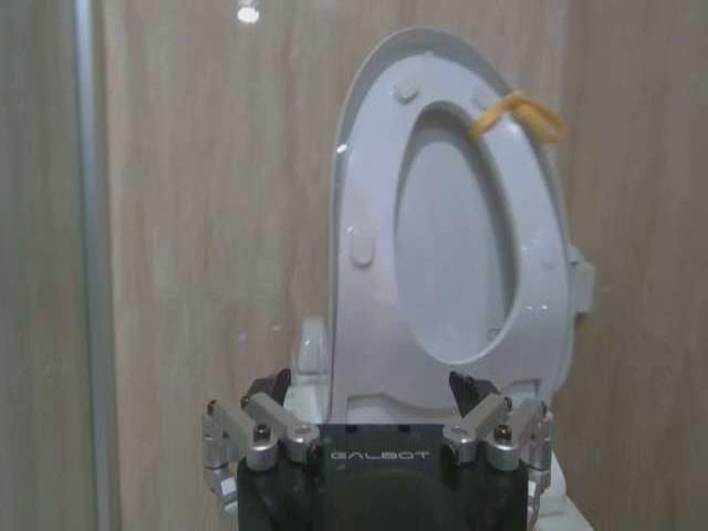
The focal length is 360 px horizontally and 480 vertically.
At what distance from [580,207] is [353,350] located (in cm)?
60.8

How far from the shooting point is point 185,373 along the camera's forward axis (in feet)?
2.323

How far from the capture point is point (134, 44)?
704mm

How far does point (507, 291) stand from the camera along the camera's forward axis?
0.600 meters

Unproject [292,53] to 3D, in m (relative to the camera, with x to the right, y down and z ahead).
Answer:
(-0.133, -0.331, 0.742)

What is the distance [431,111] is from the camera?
0.577 m

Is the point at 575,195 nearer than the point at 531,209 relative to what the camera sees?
No

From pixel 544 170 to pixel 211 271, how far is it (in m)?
0.622

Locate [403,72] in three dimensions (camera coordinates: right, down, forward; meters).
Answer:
(0.073, -0.233, 0.572)

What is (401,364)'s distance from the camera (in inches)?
20.02

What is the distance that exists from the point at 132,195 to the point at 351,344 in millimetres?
507

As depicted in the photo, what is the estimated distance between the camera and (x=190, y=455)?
2.288 feet

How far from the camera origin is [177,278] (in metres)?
0.703

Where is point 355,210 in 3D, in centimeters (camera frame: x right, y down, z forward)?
(-0.2, -6.1, 50.7)

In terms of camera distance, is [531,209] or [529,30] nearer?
[531,209]

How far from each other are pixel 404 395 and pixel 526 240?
0.856ft

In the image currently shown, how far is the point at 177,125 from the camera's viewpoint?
698 millimetres

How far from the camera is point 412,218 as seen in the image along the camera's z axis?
0.583 metres

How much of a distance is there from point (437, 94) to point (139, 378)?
2.172ft

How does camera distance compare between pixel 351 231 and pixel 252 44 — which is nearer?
pixel 351 231

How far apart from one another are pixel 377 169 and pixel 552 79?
1.704ft
